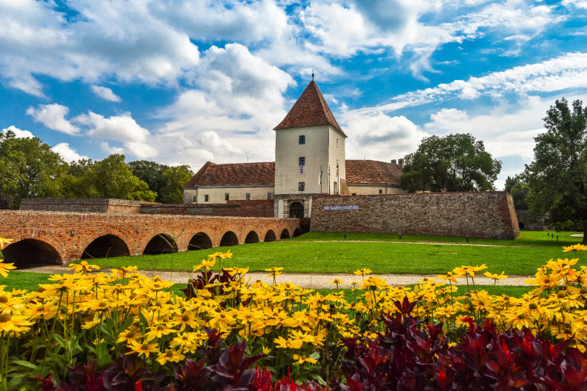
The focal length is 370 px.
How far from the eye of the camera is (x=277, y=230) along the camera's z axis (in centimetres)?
3017

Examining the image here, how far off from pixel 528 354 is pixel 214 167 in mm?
53696

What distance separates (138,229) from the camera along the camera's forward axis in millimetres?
16047

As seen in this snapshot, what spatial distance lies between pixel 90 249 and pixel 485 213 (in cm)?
2897

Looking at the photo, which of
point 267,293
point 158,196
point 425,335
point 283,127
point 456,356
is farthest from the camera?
point 158,196

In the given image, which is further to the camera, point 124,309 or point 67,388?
point 124,309

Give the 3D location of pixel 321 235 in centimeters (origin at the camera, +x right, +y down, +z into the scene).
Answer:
(250, 363, 3312)

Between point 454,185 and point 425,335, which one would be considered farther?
point 454,185

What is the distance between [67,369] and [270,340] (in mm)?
1063

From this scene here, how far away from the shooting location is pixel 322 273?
11555mm

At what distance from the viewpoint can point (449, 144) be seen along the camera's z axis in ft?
151

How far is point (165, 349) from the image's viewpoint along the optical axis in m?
1.79

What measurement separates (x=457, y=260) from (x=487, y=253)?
12.8 feet

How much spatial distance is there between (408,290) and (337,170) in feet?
124

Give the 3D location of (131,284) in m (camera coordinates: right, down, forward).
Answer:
(-1.01, 0.56, 2.30)

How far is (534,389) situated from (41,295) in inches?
87.8

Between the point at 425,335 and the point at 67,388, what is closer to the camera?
the point at 67,388

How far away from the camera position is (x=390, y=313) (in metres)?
2.65

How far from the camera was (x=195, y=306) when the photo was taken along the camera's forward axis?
2051 millimetres

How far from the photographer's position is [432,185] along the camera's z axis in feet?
158

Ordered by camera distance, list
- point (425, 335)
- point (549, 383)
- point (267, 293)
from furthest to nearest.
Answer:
point (267, 293) > point (425, 335) > point (549, 383)

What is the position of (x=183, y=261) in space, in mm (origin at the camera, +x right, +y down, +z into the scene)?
(-4116, 2480, 13773)

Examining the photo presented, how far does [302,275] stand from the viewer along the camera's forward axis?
11133 mm
